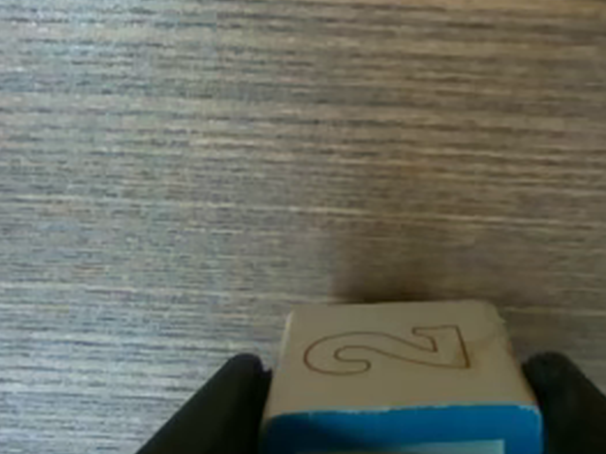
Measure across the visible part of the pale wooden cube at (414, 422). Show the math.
Actual size ≈ 2.9 cm
Edges: (266, 422), (540, 422)
Apparent size = 540 - 266 = 274 px
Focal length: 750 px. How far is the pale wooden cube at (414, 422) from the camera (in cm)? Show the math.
Depth = focal length * actual size / apparent size = 750 * 2.9 / 274 = 7.9 cm
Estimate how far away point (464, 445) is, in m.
0.079
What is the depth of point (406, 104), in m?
0.115
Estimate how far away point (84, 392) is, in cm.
12.6
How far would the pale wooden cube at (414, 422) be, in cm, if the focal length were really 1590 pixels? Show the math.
Depth = focal length * actual size / apparent size = 1590 * 2.9 / 274 = 16.8 cm
